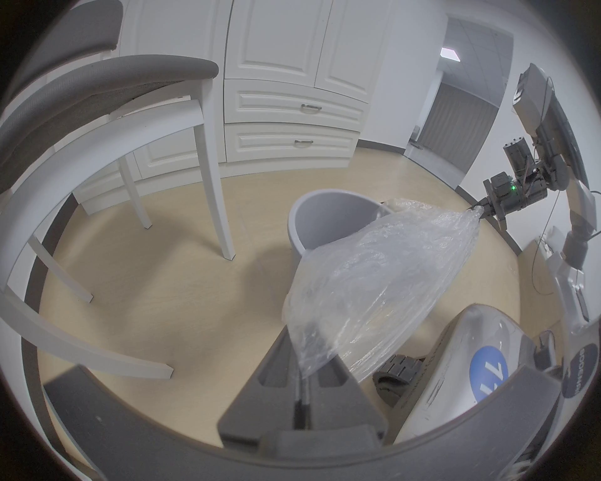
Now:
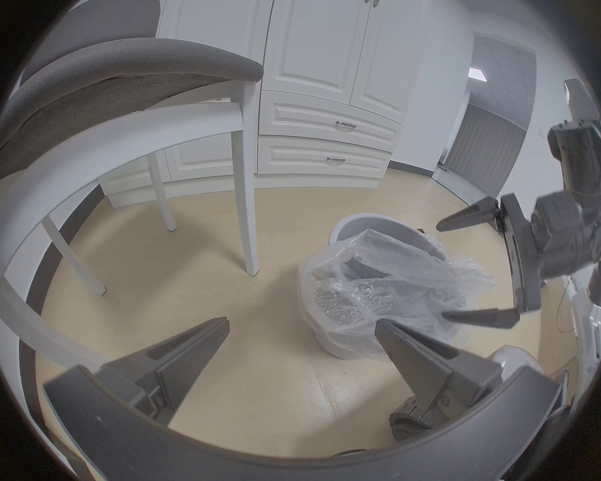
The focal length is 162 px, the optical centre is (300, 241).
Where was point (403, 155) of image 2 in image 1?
[372, 134]
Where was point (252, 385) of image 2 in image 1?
[240, 360]
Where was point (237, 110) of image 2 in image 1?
[197, 106]
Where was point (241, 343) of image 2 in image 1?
[226, 323]
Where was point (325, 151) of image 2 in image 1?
[292, 134]
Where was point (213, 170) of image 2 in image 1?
[182, 163]
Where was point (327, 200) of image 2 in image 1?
[298, 182]
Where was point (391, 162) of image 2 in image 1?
[360, 141]
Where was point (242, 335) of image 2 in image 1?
[225, 315]
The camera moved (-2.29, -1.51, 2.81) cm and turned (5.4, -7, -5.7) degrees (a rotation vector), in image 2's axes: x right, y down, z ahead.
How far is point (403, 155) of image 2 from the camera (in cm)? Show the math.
Same point in image 1: (372, 134)
Lens distortion: too large to triangulate
Depth ≈ 151.5 cm
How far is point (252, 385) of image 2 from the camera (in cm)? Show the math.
Same point in image 1: (240, 360)
Lens distortion: too large to triangulate
Depth ≈ 24.2 cm
